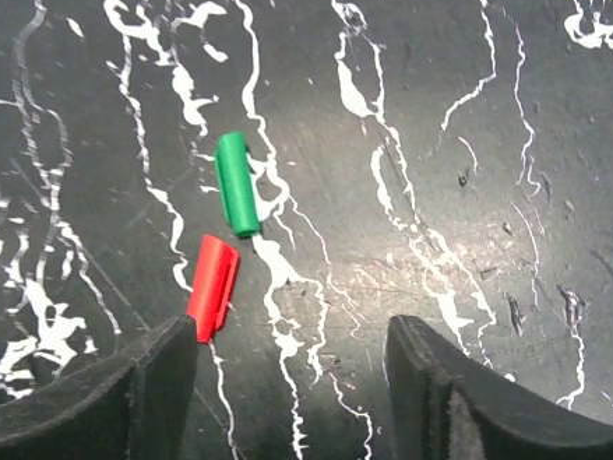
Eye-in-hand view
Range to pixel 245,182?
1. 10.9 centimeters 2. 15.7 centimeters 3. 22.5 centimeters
3

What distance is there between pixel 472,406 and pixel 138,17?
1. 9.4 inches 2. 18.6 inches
1

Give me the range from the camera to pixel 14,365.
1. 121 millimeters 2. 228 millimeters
2

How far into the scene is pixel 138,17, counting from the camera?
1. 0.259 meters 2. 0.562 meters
1

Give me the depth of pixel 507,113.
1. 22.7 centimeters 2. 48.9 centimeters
1

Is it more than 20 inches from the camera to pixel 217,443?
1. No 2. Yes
1

